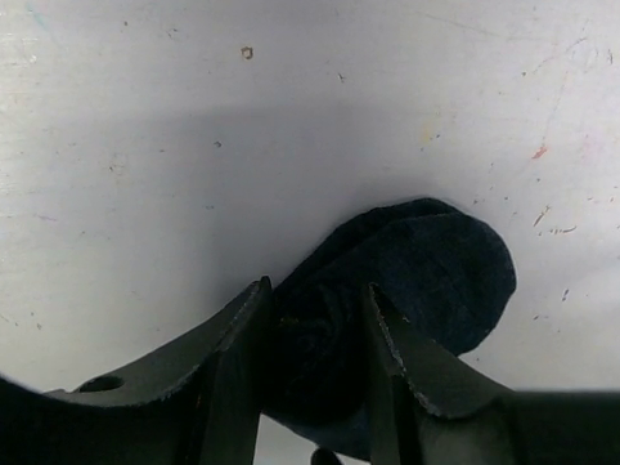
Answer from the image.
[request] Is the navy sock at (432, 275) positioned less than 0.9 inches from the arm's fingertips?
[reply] nope
